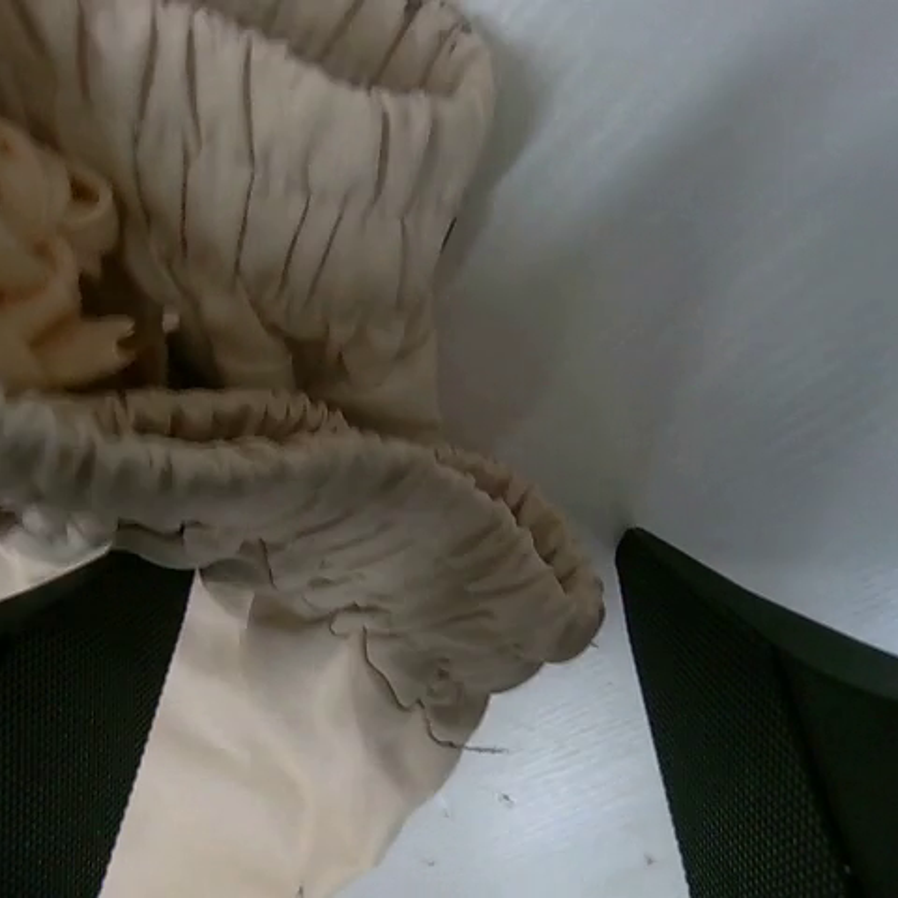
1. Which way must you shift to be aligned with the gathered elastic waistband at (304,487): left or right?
left
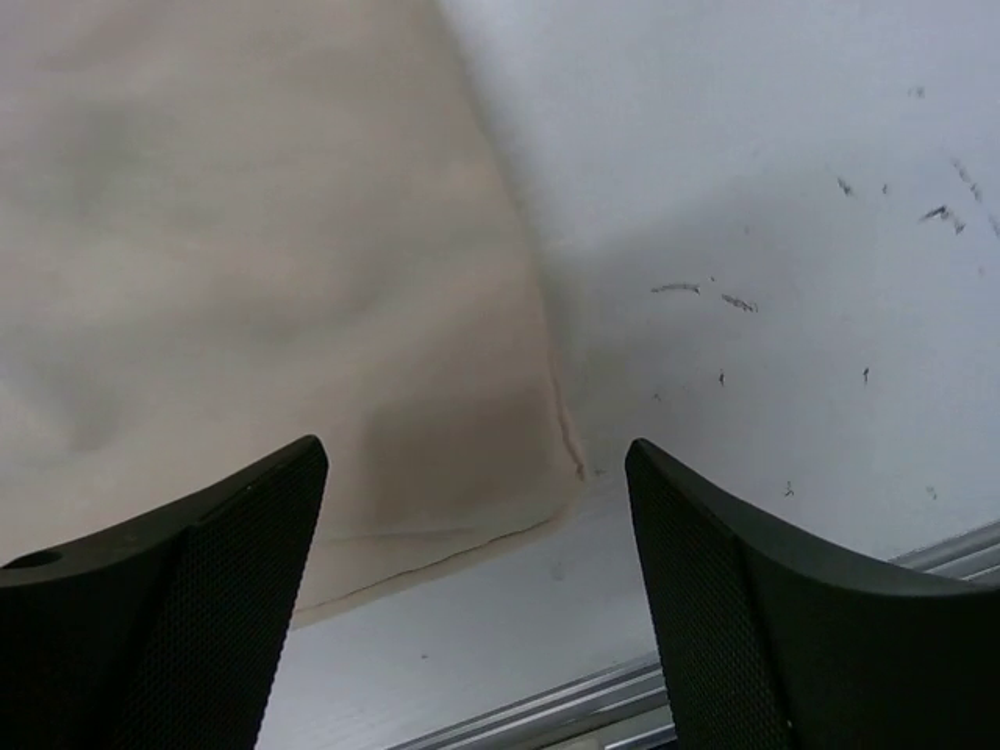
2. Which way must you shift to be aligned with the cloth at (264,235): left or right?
left
